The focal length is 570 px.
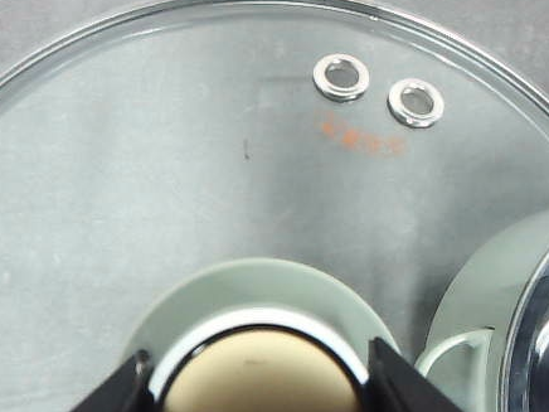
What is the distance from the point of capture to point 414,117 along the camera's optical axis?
191mm

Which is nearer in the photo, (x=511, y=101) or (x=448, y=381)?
(x=511, y=101)

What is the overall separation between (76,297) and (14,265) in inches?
1.99

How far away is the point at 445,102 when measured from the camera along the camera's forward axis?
0.187 meters

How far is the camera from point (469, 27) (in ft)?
1.466

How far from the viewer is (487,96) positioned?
0.180 m

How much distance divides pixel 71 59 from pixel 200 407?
0.115m

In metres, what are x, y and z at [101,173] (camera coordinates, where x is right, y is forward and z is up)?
(-0.126, 0.416, 0.024)

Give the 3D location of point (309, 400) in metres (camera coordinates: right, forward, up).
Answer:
(0.006, 0.101, -0.035)

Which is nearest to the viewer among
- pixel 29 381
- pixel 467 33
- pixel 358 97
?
pixel 358 97

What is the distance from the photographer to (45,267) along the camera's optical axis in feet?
1.325

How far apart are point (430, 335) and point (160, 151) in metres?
0.228

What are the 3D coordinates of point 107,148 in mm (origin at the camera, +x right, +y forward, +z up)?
(-122, 420, 42)

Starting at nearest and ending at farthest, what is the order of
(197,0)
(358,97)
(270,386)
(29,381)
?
1. (270,386)
2. (197,0)
3. (358,97)
4. (29,381)

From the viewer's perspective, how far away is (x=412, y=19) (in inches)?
6.69

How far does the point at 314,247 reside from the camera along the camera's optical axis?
1.339 ft

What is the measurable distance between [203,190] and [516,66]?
255 millimetres

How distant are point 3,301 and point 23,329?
0.025 m

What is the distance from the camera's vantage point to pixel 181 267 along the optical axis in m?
0.405

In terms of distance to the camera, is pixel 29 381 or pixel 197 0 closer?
pixel 197 0

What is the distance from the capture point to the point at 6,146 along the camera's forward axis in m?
0.418

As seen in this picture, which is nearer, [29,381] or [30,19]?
[29,381]
